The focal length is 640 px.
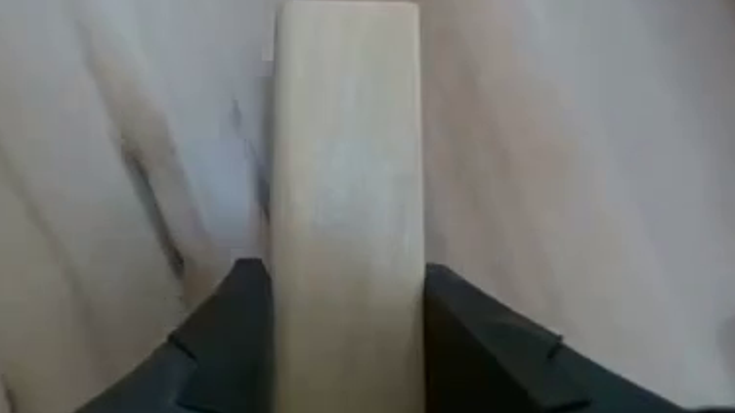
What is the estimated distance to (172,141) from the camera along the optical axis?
126mm

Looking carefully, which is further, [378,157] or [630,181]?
[630,181]

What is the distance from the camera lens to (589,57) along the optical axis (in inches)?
5.93

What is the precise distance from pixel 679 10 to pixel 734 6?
14mm

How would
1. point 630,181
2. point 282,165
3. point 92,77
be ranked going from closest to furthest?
point 282,165 < point 92,77 < point 630,181

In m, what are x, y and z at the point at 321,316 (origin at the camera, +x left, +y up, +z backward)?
(0.007, -0.017, -0.098)

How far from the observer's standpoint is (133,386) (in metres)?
0.06

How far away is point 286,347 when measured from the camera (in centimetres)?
9.7

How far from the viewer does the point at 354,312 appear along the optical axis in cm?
9.9

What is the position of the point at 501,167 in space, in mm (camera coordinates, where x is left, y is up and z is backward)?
(-28, 9, -142)

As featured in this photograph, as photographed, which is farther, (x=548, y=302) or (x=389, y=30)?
(x=548, y=302)

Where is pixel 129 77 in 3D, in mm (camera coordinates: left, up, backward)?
(49, 27, -126)

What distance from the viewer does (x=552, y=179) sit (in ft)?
0.47

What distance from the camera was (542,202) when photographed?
0.14 m

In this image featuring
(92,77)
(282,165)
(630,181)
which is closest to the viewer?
(282,165)

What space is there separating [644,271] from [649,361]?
0.02m

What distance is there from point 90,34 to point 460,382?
0.10 meters

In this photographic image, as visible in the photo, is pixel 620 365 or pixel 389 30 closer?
pixel 389 30

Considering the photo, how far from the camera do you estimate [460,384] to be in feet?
0.28

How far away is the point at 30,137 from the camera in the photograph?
0.394ft

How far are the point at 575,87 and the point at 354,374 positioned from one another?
0.09 meters

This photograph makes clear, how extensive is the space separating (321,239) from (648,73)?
9.6 centimetres
